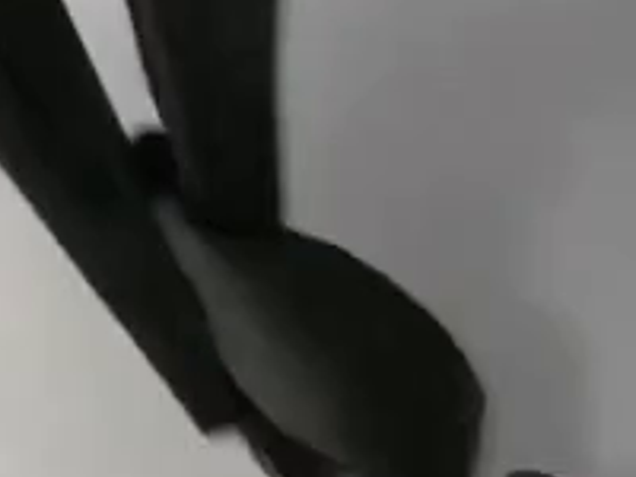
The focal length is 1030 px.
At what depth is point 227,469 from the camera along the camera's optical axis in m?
0.151

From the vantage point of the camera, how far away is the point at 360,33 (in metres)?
0.171

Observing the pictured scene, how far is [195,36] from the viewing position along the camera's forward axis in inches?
3.71

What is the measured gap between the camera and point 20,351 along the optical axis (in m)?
0.171

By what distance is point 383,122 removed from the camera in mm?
163

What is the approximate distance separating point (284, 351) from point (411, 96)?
0.069m

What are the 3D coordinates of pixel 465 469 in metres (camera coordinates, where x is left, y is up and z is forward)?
(-0.016, -0.025, 0.108)

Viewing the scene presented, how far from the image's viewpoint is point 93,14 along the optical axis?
191mm

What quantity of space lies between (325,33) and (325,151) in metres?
0.021

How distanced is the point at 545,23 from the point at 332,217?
0.044 meters

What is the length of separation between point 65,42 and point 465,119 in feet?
0.258

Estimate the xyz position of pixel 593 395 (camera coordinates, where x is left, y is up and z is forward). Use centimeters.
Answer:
(-3.7, -2.1, 13.7)

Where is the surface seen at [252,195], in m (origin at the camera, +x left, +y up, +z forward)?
(0.006, 0.004, 0.101)

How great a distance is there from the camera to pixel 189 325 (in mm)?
110

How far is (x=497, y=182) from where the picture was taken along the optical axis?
153 millimetres

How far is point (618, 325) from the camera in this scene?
139mm
